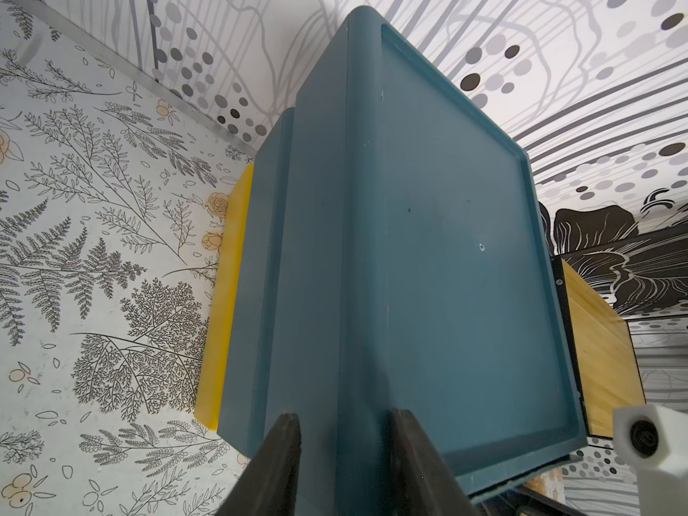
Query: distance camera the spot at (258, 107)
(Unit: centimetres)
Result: 31.5
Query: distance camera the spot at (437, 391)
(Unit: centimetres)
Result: 12.2
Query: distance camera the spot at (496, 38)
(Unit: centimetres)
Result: 25.3
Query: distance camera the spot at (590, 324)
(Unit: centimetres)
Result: 42.7
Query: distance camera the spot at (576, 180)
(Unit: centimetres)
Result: 35.2
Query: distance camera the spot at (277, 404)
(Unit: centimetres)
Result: 12.1
